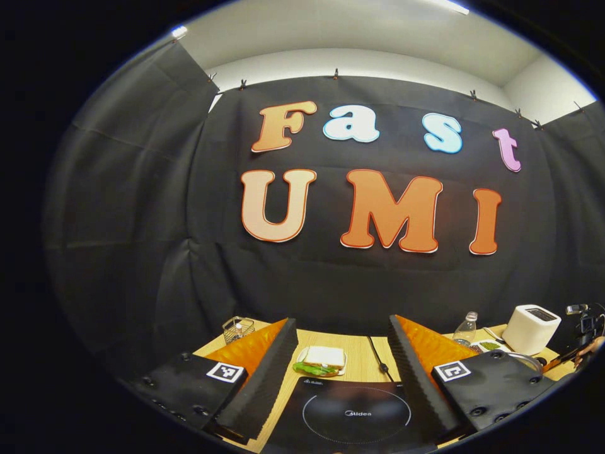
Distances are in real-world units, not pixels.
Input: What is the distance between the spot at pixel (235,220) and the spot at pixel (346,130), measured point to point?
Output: Looks like 0.585 m.
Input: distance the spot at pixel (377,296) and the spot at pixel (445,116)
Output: Estimated: 0.904 m.
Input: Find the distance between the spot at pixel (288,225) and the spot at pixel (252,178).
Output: Best guess: 0.261 m.
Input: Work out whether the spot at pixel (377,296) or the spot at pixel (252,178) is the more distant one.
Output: The spot at pixel (252,178), it's more distant.
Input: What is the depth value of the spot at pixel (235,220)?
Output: That's 0.750 m.
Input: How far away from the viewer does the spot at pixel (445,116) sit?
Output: About 0.574 m.
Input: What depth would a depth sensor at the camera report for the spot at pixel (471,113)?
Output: Somewhere near 0.538 m.
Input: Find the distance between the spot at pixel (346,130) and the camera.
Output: It's 0.682 m away.
